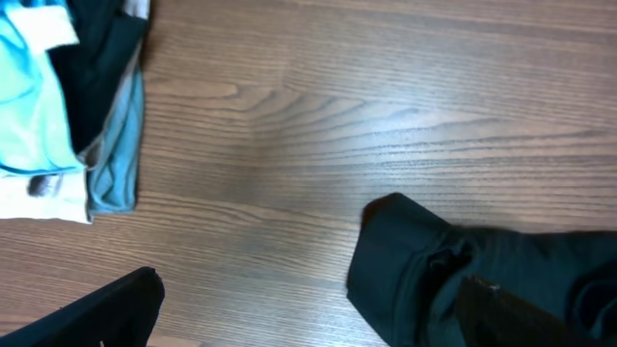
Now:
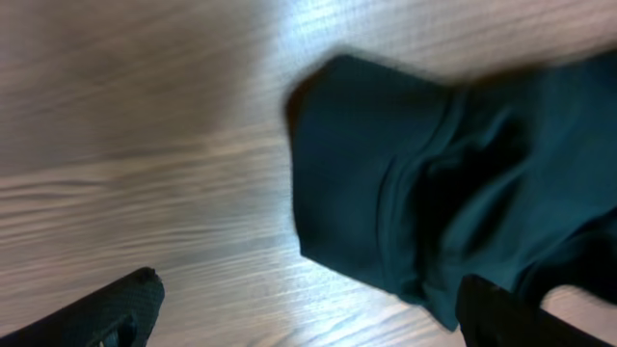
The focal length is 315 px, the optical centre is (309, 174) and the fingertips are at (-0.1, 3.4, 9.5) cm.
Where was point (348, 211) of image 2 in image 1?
[380, 280]
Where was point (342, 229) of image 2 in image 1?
[374, 290]
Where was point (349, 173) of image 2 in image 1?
[387, 256]
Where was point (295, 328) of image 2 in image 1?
out of view
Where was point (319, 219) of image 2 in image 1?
[363, 279]
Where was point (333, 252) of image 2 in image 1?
[364, 303]
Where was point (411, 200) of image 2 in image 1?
[418, 286]
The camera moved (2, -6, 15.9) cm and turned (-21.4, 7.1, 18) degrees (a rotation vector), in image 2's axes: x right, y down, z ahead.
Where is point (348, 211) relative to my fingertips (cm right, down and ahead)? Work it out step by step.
Match in image 1: (380, 280)
Lens distortion: small
With the camera's turn undone = (380, 280) rotated by (21.4, -7.1, -18) degrees = (348, 140)
Disparity in y = 140 − 211 = -71 px
Pixels from centre = 140 − 174 = -34 px
Depth = (focal length × move down − pixels from centre × move ahead) ÷ disparity = (315 × (-6) − (-34) × 15.9) ÷ (-71) = (-1890 − (-540.6)) ÷ (-71) = -1349.4 ÷ (-71) = 19.0 cm
Right of the camera = (x − centre x) × depth ÷ focal length = (348 − 309) × 19.0 ÷ 315 = 2.4 cm
Down from the camera = (y − centre y) × depth ÷ focal length = (211 − 174) × 19.0 ÷ 315 = 2.2 cm
Offset = (right, down, depth) − fingertips = (2.4, 2.2, 19.0) − (-0.1, 3.4, 9.5) = (2.5, -1.2, 9.5) cm
Between the fingers? no
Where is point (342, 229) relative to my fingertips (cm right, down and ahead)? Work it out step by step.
Match in image 1: (374, 290)
Lens distortion: small
With the camera's turn undone = (374, 290) rotated by (21.4, -7.1, -18) degrees = (344, 150)
Disparity in y = 150 − 229 = -79 px
Pixels from centre = 150 − 174 = -24 px
Depth = (focal length × move down − pixels from centre × move ahead) ÷ disparity = (315 × (-6) − (-24) × 15.9) ÷ (-79) = (-1890 − (-381.6)) ÷ (-79) = -1508.4 ÷ (-79) = 19.1 cm
Right of the camera = (x − centre x) × depth ÷ focal length = (342 − 309) × 19.1 ÷ 315 = 2.0 cm
Down from the camera = (y − centre y) × depth ÷ focal length = (229 − 174) × 19.1 ÷ 315 = 3.3 cm
Offset = (right, down, depth) − fingertips = (2.0, 3.3, 19.1) − (-0.1, 3.4, 9.5) = (2.1, -0.1, 9.6) cm
Between the fingers? no
